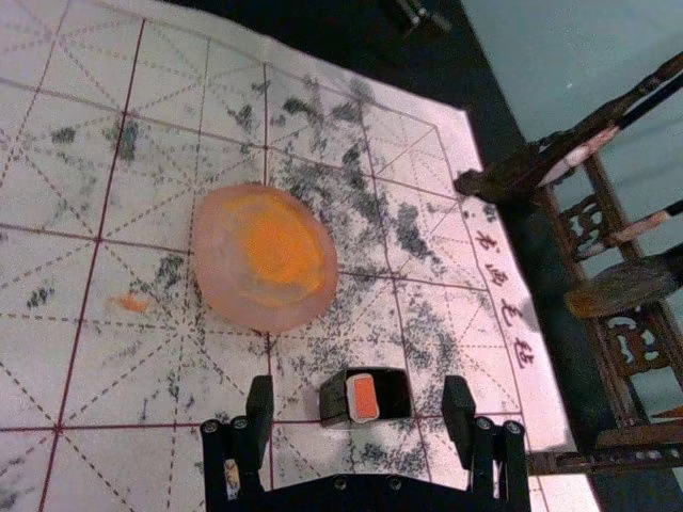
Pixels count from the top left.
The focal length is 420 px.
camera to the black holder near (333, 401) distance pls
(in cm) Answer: around 23.5 centimeters
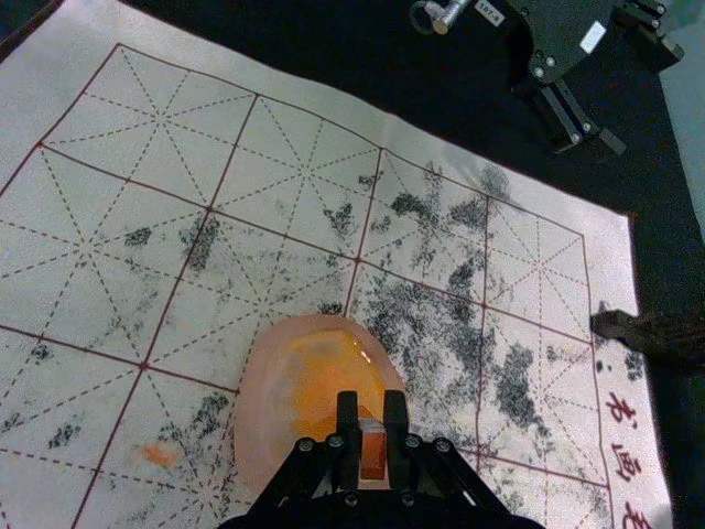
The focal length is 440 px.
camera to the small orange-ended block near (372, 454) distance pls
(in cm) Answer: around 15.1 centimeters
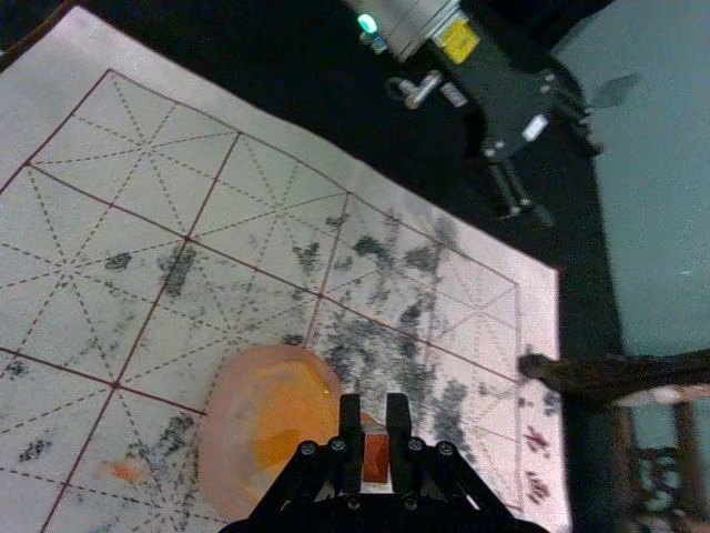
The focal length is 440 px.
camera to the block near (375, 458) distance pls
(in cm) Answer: around 15.1 centimeters
